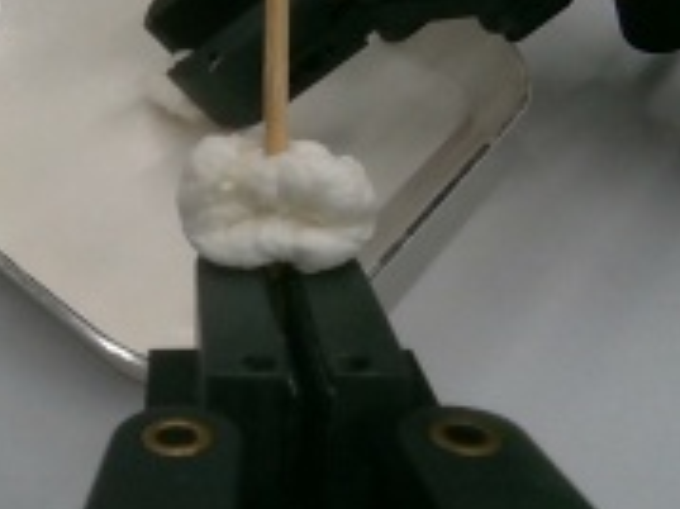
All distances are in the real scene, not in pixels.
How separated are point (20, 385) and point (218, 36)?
88 mm

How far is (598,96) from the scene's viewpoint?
26.2cm

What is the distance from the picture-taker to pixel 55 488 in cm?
13.8

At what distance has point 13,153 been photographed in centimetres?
18.1

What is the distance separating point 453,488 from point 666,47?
220mm

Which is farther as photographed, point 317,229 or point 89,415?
point 89,415

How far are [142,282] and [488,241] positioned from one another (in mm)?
87

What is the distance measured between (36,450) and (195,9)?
0.110 metres

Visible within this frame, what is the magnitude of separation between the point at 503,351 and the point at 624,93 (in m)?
0.114

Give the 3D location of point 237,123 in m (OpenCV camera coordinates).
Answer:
(-0.025, -0.032, 0.198)

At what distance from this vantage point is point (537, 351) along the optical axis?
0.192m

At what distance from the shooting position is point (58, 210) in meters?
0.174

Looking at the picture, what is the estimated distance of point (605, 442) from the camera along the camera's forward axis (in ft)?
0.597

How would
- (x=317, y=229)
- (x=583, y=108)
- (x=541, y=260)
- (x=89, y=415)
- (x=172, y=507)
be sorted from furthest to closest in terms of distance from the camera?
1. (x=583, y=108)
2. (x=541, y=260)
3. (x=89, y=415)
4. (x=317, y=229)
5. (x=172, y=507)

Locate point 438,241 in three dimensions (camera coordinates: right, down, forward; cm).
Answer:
(2.2, -0.3, 20.5)

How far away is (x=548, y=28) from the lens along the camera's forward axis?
0.280 m

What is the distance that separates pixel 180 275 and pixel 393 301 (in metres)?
0.048

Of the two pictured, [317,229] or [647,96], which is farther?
[647,96]

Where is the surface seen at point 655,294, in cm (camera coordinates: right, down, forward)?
(7.3, 1.0, 21.4)

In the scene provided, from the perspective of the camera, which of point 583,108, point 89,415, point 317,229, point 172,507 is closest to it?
point 172,507

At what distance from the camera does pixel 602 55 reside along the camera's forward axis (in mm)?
278

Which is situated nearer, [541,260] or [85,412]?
[85,412]

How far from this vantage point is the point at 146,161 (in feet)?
0.626
